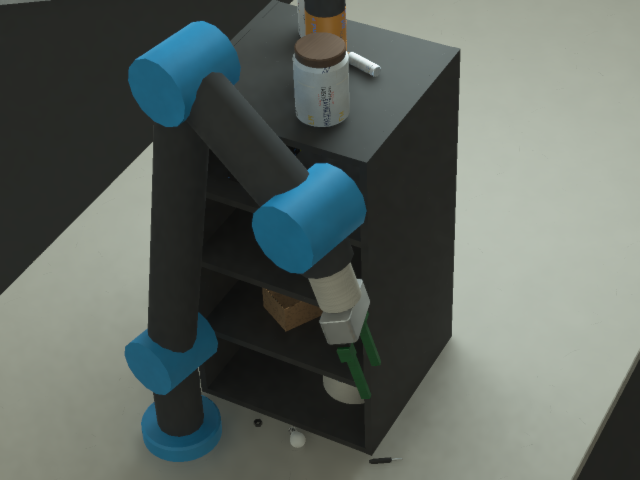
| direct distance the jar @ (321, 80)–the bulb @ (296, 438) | 2.2 ft |
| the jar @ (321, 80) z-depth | 7.0 ft |
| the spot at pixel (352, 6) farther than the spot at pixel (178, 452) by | 3.5 ft |
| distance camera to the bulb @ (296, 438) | 8.3 ft |
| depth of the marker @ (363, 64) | 7.5 ft |
